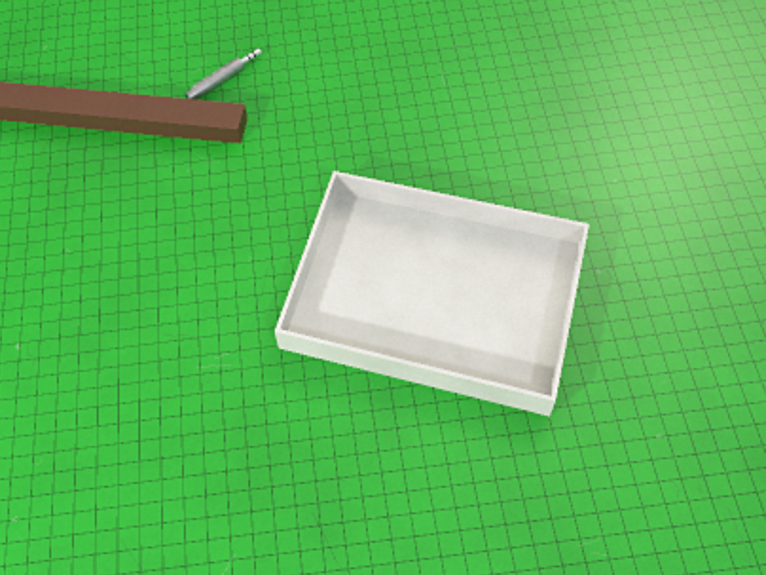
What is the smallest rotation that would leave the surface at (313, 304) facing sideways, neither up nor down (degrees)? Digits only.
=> 90
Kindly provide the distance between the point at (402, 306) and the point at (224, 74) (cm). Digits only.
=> 16.9
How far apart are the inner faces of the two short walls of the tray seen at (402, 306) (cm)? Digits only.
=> 11.9
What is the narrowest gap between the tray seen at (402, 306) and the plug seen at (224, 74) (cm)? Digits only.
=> 9.4
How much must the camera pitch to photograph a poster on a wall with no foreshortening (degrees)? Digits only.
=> 60
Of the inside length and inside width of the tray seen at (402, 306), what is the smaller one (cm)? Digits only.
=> 8.7
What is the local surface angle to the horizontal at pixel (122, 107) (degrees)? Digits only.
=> 1
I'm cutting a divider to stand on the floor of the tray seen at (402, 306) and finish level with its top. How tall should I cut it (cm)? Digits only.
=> 1.5
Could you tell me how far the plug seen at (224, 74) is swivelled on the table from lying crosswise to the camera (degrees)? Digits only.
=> 42
